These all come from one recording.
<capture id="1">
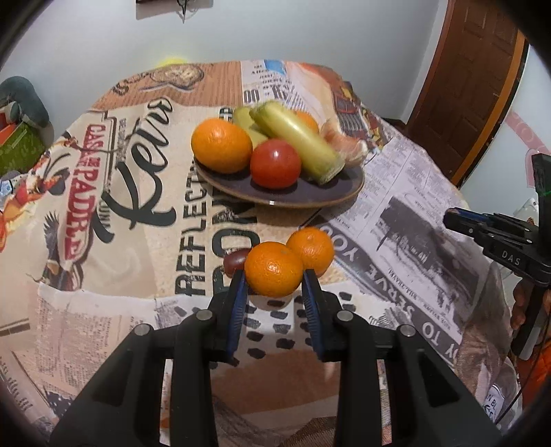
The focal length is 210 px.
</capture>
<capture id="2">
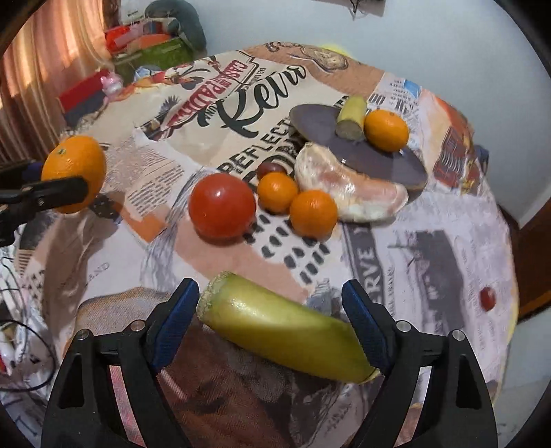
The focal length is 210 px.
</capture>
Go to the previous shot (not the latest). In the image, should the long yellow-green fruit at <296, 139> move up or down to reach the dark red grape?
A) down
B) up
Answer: A
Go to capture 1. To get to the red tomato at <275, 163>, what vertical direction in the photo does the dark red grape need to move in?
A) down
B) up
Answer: B
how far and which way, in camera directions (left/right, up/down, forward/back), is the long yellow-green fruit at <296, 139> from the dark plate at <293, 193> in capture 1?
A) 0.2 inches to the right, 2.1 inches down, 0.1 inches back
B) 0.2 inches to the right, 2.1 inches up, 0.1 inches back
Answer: B
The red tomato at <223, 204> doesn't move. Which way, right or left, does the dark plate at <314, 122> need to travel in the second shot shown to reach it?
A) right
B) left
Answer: B
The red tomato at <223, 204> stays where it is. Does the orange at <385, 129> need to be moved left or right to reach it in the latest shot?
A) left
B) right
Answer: A
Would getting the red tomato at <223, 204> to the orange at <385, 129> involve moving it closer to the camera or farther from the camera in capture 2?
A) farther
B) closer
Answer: A
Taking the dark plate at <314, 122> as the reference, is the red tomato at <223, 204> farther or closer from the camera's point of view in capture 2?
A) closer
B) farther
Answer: A
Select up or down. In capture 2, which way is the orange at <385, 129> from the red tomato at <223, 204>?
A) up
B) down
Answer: A
